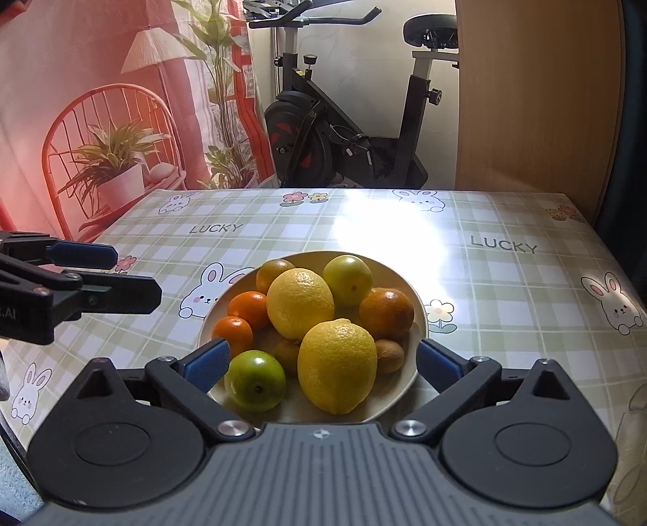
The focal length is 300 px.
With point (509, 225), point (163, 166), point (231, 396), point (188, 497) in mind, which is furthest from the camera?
point (163, 166)

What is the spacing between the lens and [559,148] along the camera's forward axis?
36.6cm

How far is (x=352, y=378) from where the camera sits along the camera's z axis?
0.176 meters

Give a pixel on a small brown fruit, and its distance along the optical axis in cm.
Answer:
(389,355), 20.5 cm

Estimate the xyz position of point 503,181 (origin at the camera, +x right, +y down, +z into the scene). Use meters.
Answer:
(0.348, -0.166, 0.487)

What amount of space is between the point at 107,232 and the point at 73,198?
0.620 ft

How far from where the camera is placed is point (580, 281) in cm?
24.9

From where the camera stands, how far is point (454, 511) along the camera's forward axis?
3.1 cm

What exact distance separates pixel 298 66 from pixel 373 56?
330 mm

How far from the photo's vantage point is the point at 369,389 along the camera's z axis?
0.185m

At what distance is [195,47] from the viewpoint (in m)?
0.697

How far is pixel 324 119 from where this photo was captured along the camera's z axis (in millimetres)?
1082

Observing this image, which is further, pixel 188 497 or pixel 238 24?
pixel 238 24

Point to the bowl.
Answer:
(418, 319)

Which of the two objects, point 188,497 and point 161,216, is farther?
point 161,216

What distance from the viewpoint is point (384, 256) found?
33.3 cm

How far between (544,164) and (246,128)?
103.7 cm

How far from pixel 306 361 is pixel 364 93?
135.1cm

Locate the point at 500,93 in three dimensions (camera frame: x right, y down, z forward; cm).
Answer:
(30.8, -30.0, 38.8)
